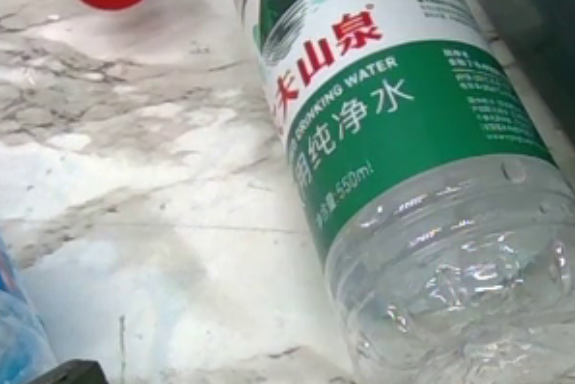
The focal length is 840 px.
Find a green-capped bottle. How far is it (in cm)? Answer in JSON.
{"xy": [469, 271], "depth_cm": 17.4}
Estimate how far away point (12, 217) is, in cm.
25.1
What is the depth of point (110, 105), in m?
0.276
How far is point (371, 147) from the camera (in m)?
0.188
